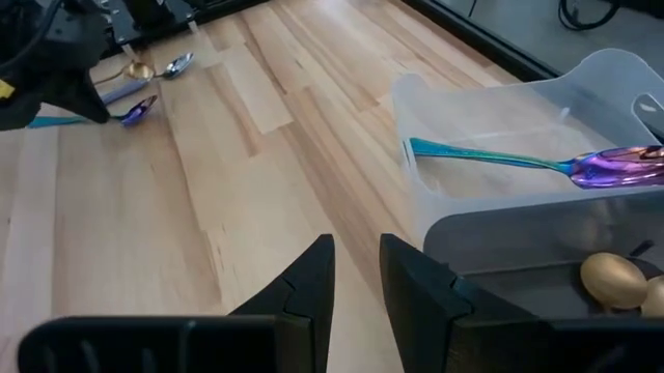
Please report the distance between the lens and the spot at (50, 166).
About 393 mm.

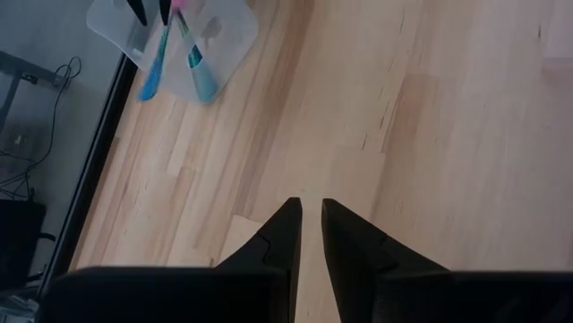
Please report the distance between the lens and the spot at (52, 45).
About 2569 mm.

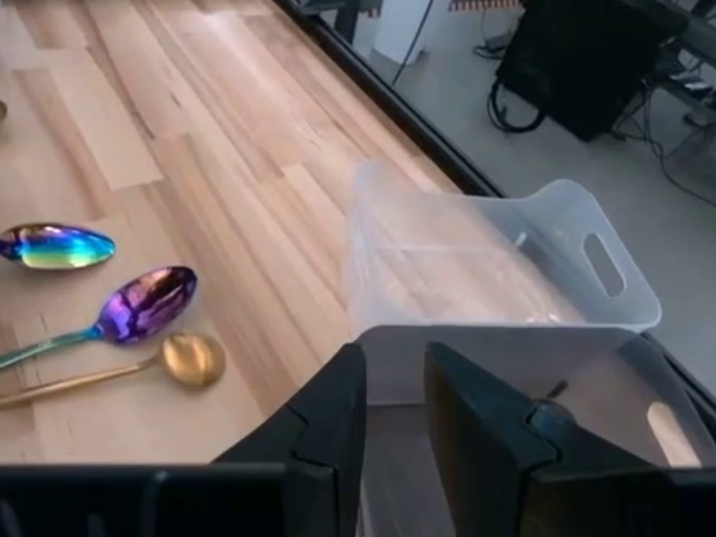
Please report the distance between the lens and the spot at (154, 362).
About 301 mm.

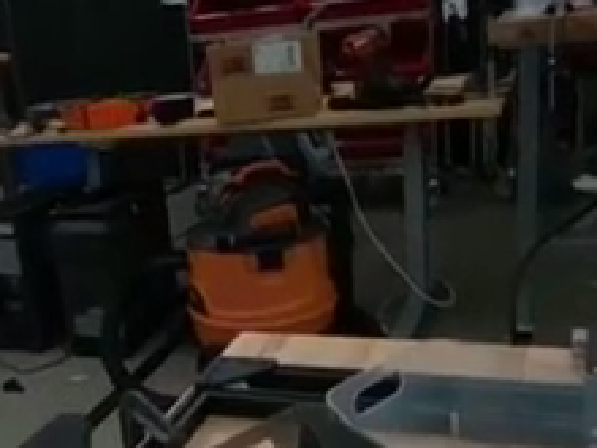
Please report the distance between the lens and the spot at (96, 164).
About 3326 mm.

